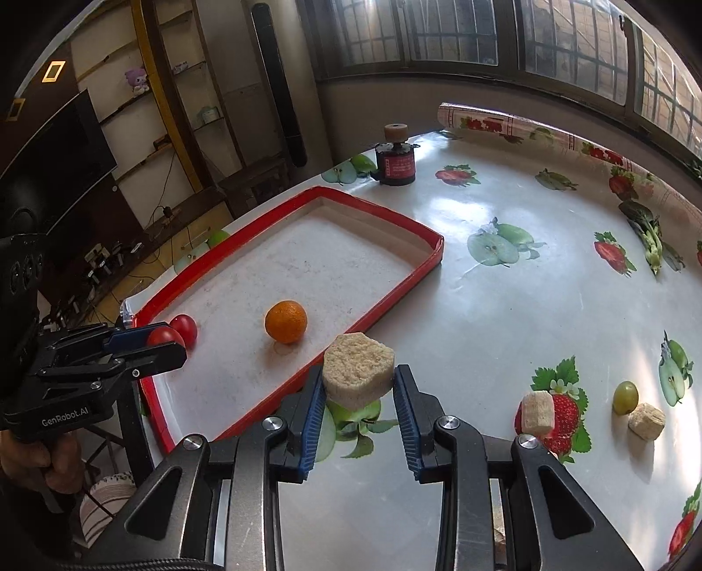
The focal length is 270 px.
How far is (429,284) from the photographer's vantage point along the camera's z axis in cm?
24.5

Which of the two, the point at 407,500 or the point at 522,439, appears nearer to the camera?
the point at 522,439

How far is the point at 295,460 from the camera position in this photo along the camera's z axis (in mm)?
68

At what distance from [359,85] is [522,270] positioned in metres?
1.82

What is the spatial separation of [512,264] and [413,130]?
1531 mm

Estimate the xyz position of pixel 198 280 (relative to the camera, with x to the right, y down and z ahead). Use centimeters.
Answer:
(-19.2, -2.7, 28.6)

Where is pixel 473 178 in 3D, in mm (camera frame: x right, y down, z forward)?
(184, -197, 371)

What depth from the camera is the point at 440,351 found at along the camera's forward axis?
0.20m

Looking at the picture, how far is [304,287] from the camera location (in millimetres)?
263

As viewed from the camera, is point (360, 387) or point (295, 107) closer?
point (360, 387)

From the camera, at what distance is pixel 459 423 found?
0.08 meters

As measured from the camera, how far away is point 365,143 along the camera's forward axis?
1740 mm

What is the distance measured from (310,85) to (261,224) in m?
1.80

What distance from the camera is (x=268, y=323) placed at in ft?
0.69

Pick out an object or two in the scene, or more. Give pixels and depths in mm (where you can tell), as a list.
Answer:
- dark jar (395, 163): 349 mm
- green grape (624, 396)
- beige crumbly block (358, 374): 103 mm

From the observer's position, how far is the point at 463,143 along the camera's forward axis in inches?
18.85

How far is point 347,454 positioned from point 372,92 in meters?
1.89

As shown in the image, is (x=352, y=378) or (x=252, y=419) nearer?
(x=352, y=378)
